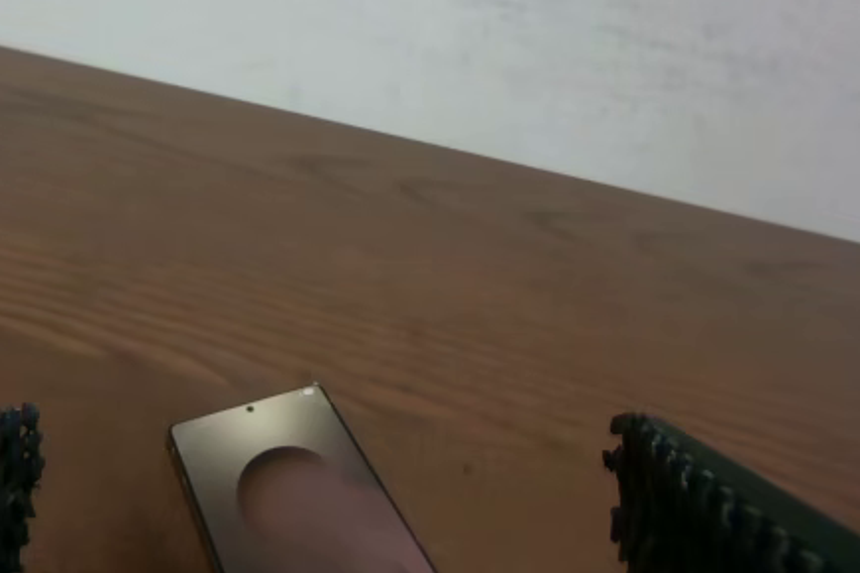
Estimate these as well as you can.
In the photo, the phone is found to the left of the gripper.
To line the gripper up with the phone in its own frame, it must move 14.9 cm down.
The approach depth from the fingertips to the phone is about 10.9 cm.
